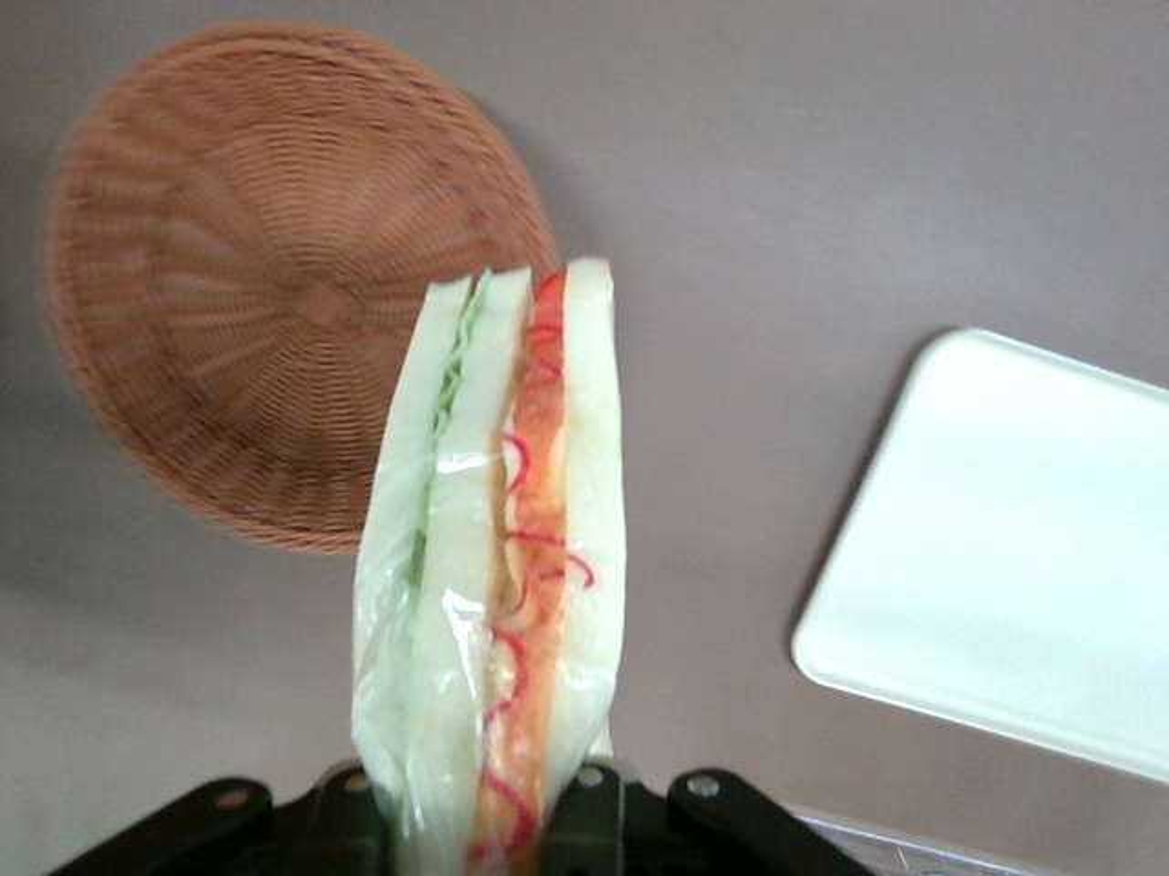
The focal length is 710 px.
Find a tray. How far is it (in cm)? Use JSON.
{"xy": [1007, 546], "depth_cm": 48.0}
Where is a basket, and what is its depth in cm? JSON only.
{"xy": [276, 276], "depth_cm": 43.1}
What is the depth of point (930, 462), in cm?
46.3
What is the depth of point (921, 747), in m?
0.531
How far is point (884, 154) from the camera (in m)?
0.414
